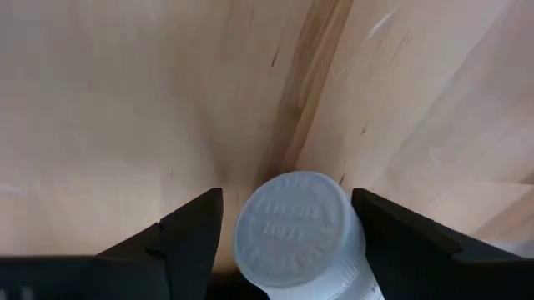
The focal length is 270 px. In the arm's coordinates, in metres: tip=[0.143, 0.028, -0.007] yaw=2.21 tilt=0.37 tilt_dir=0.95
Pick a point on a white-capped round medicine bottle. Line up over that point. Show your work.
White-capped round medicine bottle: pixel (299, 229)
Going straight down, the gripper lands at: (290, 197)
Gap right in the image ~ -0.003 m
Gap up in the image ~ 0.011 m (measured in the arm's xy plane; from this camera angle, the point appears below the landing spot)
Image right, in the arm's axes = (cos(yaw), sin(yaw)) = (cos(2.21), sin(2.21)) = (-0.597, 0.803)
Image up, in the arm's axes = (-sin(yaw), cos(yaw)) = (-0.803, -0.597)
Move = gap right * image right + gap up * image up = -0.003 * (-0.597, 0.803) + 0.011 * (-0.803, -0.597) = (-0.007, -0.009) m
Goal = tip + move = (0.143, 0.028) + (-0.007, -0.009) = (0.136, 0.019) m
Distance to move = sqrt((-0.007)**2 + (-0.009)**2) = 0.011 m
Lined up before the move (within 0.02 m)? 0.011 < 0.02, so yes
